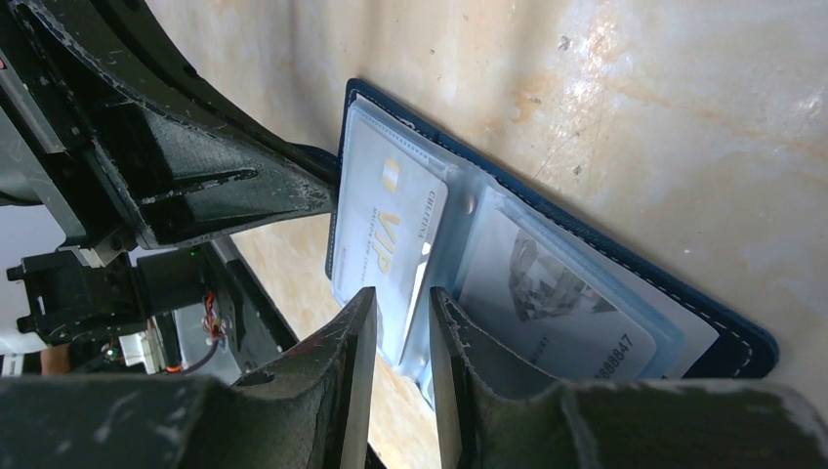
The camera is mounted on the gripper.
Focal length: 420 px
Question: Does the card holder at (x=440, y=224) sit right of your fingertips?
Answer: Yes

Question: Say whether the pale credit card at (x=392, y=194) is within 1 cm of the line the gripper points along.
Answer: No

